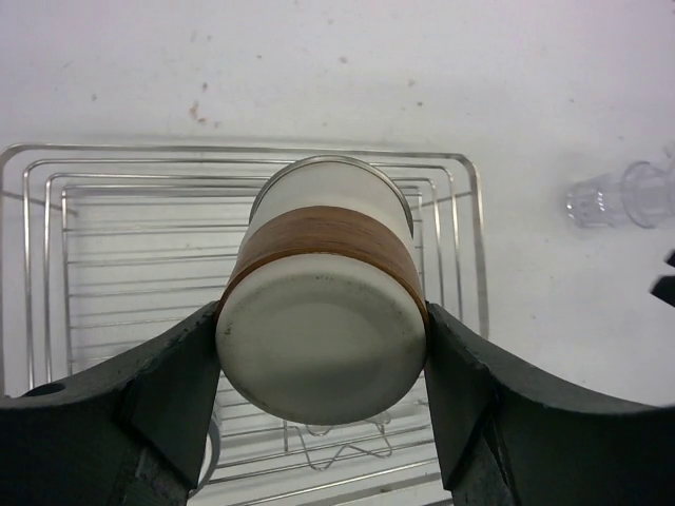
(1) Work out how far the spot at (350,368) is from the camera's viewpoint.
Solution: 5.0 in.
(2) Compared with the spot at (638,344), is the spot at (407,103) farther from the camera?
Solution: No.
(3) Does the camera see the spot at (302,343) at a greater distance than the spot at (493,36)?
Solution: No.
(4) Tell me how far into the scene the spot at (488,56) sits, measured from the camera.
Solution: 21.5 in.
